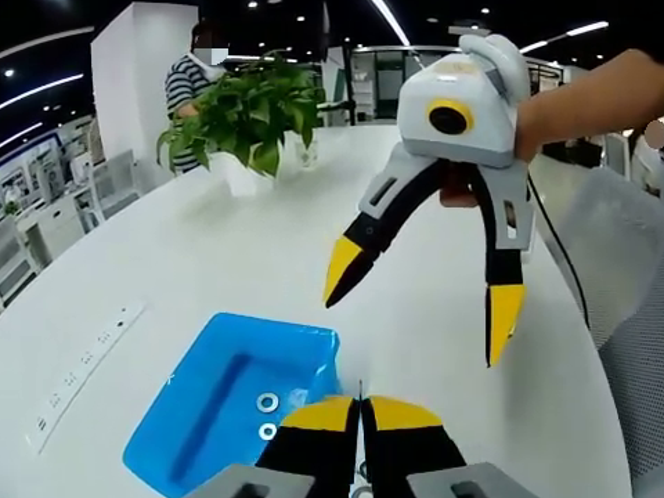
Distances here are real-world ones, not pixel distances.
The Euclidean distance from pixel (x=390, y=396) to pixel (x=471, y=361) measures 8.3 centimetres.
The image puts pixel (x=390, y=396) at a depth of 21.8 centimetres.
From the lens, pixel (x=329, y=338) is about 22.0 centimetres away.
From the camera, pixel (x=471, y=361) is more distant than pixel (x=400, y=173) by 3.1 centimetres.
Between pixel (x=602, y=222) and pixel (x=421, y=96), the one lying at greater depth is pixel (x=602, y=222).
The image puts pixel (x=347, y=151) at a depth of 103.3 centimetres.
